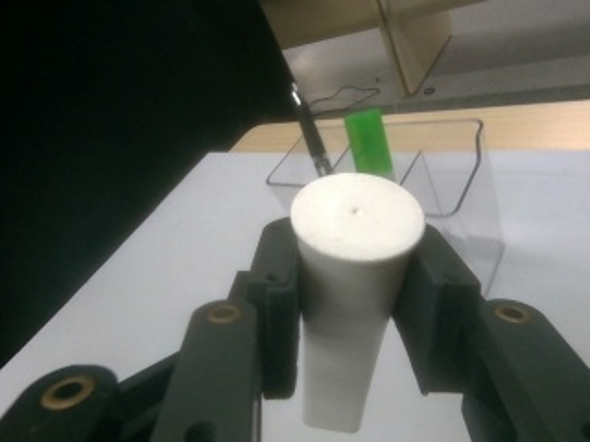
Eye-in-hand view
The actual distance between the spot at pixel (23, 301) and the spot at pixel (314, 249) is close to 42 in.
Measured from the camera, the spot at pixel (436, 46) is 75 in away.
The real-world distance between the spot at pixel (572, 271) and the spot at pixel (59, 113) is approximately 43 in.
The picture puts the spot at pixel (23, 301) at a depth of 36 in.
